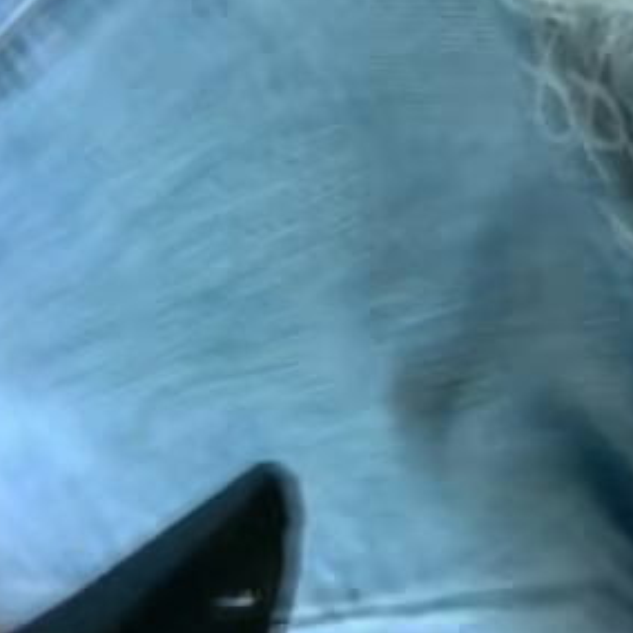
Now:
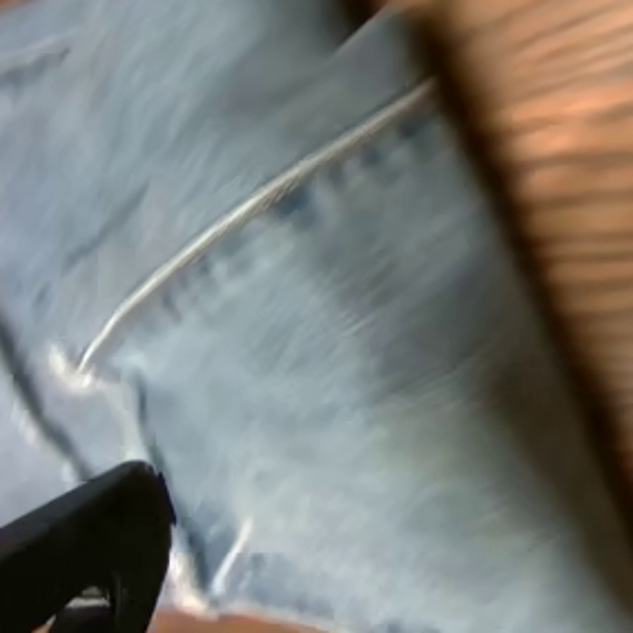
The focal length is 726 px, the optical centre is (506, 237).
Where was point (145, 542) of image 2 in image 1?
on the gripper
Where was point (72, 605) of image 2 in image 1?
on the gripper
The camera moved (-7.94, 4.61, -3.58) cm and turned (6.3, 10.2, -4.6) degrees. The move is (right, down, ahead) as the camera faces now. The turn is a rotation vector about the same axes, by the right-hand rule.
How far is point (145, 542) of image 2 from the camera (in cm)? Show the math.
Same point in image 1: it moves with the camera, so can't triangulate
Estimated depth: about 8.9 cm
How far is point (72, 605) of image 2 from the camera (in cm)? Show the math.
Same point in image 1: it moves with the camera, so can't triangulate
Estimated depth: about 7.7 cm
